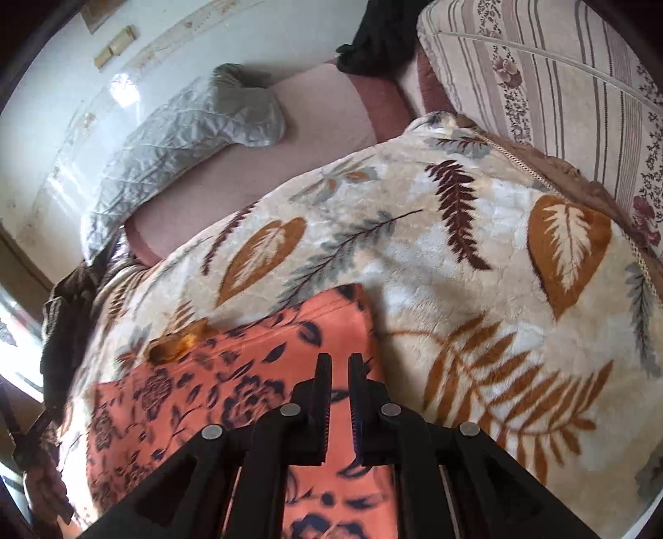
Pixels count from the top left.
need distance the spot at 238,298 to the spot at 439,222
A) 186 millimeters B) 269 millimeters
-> B
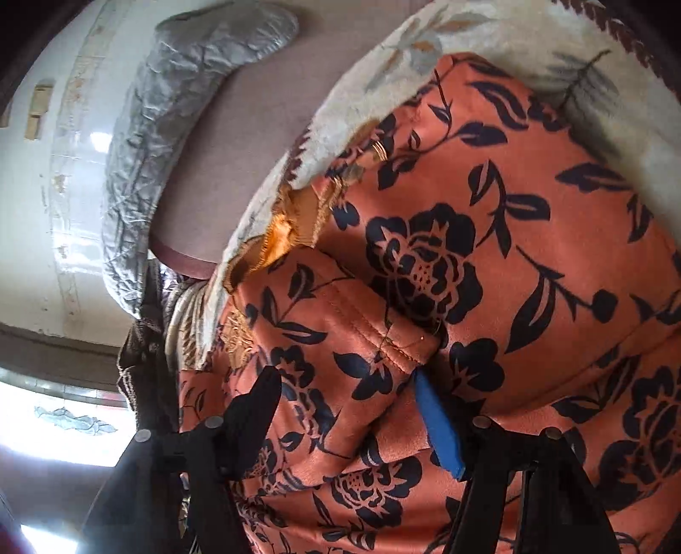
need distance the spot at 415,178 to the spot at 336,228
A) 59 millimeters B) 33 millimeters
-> A
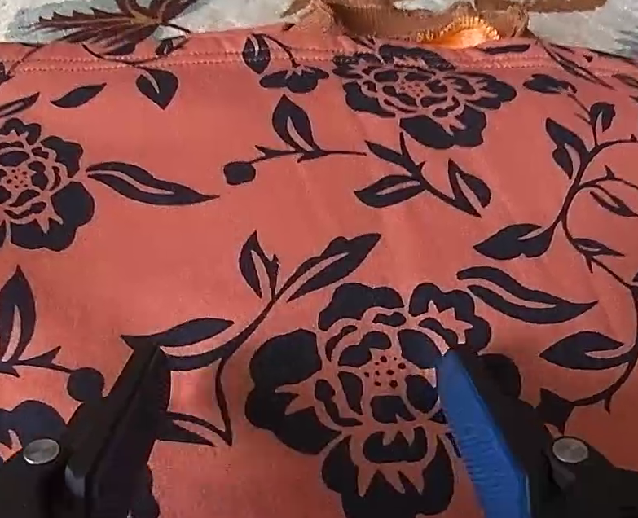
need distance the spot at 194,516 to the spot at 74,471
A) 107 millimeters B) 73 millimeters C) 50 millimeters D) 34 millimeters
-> C
